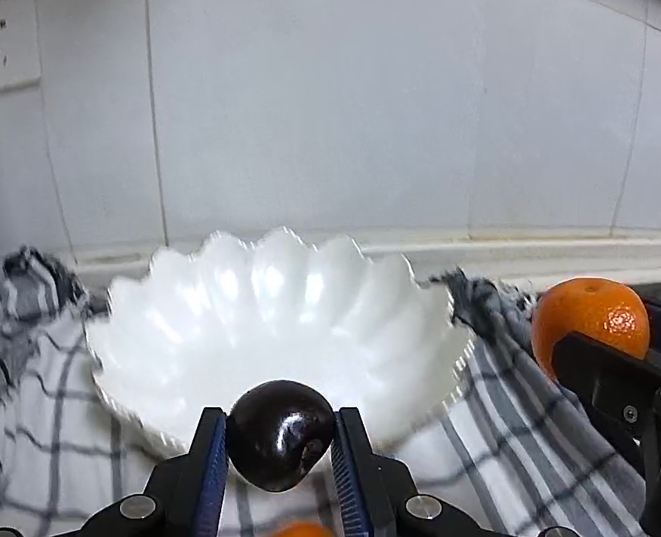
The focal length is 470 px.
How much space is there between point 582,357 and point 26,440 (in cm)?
34.5

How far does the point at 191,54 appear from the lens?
1.233 ft

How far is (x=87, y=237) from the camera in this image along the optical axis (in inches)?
17.03

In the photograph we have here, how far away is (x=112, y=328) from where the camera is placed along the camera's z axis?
32.2 cm

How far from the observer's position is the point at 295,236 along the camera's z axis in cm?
46.0

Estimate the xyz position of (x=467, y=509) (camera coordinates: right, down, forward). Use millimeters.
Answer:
(93, 154, 264)

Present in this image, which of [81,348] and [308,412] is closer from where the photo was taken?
[308,412]

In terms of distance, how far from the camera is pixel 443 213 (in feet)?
1.681

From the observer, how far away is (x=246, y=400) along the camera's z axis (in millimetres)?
113

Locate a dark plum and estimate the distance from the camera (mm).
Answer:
[280,434], 106 mm

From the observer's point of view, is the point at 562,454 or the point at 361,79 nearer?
the point at 562,454

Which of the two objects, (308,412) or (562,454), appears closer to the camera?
(308,412)

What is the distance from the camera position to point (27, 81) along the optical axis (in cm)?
34.0

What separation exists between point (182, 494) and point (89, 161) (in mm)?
408

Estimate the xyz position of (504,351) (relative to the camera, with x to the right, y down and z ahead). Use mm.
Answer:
(156, 71, 390)

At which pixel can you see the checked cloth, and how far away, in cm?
(43, 469), 25.9 cm

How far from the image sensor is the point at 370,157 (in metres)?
0.463

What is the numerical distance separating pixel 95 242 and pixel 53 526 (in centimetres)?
29.8
